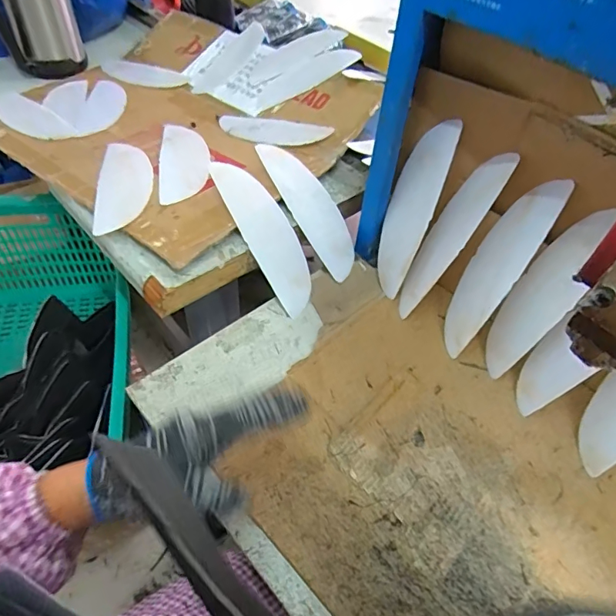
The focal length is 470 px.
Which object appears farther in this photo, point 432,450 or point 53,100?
point 53,100

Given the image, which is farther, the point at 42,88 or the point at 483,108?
the point at 42,88

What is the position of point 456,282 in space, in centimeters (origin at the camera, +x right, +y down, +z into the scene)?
(19.6, -3.4, 62.5)

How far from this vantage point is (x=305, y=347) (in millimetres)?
588

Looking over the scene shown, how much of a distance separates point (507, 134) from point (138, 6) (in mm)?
923

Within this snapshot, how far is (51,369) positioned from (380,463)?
51.8 centimetres

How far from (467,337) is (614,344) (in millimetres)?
355

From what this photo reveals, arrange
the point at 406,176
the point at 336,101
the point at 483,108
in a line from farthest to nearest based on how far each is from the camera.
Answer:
1. the point at 336,101
2. the point at 406,176
3. the point at 483,108

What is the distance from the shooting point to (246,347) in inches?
22.97

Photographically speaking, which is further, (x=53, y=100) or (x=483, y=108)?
(x=53, y=100)

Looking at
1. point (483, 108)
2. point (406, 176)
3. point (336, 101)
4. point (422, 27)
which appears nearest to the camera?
point (422, 27)

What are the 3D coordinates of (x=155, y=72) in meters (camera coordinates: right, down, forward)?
(-0.284, -0.440, 0.882)

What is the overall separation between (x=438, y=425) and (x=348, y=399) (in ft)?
0.33

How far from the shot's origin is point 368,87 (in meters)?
0.78

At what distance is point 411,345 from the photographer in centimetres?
59.0

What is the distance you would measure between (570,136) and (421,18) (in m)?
0.19

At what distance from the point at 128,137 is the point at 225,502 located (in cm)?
61.2

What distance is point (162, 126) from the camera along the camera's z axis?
2.553ft

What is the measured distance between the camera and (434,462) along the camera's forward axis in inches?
19.12

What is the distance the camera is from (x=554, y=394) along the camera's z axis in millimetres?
511

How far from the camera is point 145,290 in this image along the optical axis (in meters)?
0.57

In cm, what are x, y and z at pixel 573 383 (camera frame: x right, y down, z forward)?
(28.2, 8.1, 50.1)

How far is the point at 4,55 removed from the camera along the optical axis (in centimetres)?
94.1
